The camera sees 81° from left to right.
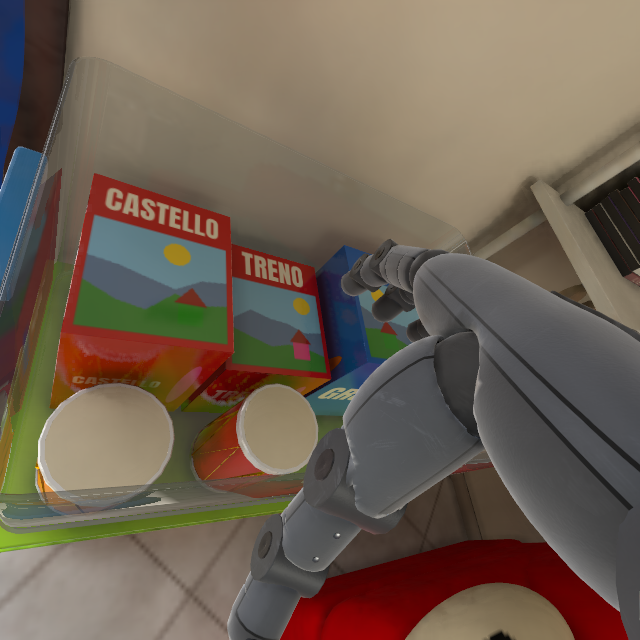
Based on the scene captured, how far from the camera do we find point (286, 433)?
0.456 metres

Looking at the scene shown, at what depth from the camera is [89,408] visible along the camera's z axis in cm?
37.7

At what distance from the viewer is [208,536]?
3.533 ft

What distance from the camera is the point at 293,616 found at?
918 millimetres

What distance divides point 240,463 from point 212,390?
114 mm

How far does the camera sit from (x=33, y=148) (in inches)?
17.07

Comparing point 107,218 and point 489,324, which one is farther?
point 107,218

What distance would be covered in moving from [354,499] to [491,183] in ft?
2.070

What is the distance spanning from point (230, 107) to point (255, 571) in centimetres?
46.7

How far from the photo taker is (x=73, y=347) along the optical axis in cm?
35.0

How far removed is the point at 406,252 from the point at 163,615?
119.1 centimetres

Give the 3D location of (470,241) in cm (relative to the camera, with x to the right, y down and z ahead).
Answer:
(29.8, -15.6, 73.4)

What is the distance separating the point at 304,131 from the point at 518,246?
0.532 meters

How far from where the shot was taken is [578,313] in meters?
0.075

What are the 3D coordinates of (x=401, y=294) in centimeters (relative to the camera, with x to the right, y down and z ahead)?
(4.5, -1.4, 20.7)

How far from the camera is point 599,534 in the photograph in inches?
2.06

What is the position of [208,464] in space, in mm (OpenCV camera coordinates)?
(-153, 199, 509)

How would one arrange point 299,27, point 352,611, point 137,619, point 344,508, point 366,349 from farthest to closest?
point 137,619, point 352,611, point 366,349, point 299,27, point 344,508

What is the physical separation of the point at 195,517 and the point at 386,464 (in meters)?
0.546

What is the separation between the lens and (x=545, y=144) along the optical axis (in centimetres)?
54.5

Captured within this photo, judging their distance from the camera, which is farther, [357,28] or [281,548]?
[357,28]

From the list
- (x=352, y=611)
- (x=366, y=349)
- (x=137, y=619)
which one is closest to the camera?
(x=366, y=349)

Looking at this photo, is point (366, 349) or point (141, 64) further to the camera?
point (366, 349)
